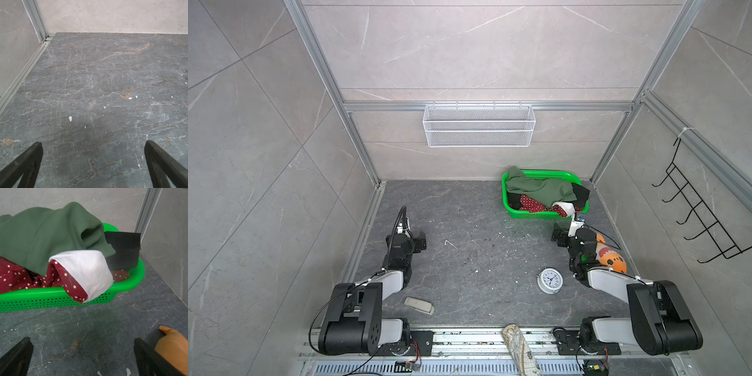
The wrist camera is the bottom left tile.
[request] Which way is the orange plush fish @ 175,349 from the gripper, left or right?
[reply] right
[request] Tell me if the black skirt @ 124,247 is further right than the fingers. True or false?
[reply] True
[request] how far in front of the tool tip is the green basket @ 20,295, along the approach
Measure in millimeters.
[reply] 67
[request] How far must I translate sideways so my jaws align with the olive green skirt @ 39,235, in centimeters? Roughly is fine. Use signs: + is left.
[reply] +7
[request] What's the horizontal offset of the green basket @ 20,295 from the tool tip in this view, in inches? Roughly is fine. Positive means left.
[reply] +4
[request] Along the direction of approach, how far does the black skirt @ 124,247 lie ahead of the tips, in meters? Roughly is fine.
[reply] 0.15
